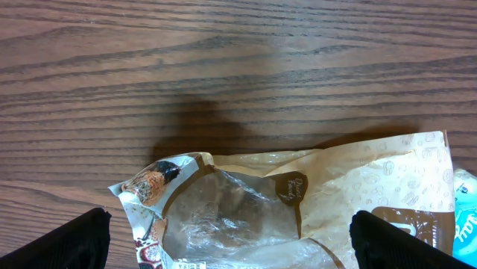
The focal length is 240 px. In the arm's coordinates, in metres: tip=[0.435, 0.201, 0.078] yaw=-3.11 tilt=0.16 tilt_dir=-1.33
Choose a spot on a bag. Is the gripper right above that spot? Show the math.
Bag: at (224, 209)
Spot straight below the gripper: (239, 164)
Gap right in the image ~ -0.009 m
Gap up in the image ~ -0.024 m
Image right, in the arm's axes = (cos(yaw), sin(yaw)) = (cos(-3.11), sin(-3.11)) = (-1.000, -0.032)
Image up, in the arm's axes = (-sin(yaw), cos(yaw)) = (0.032, -1.000)
Move = gap right * image right + gap up * image up = -0.009 * (-1.000, -0.032) + (-0.024) * (0.032, -1.000) = (0.008, 0.024) m
Target = tip + move = (0.435, 0.201) + (0.008, 0.024) = (0.443, 0.225) m
Distance to move = sqrt(0.008**2 + 0.024**2) = 0.025 m
Lined up (within 0.02 m)? 0.025 >= 0.02, so no
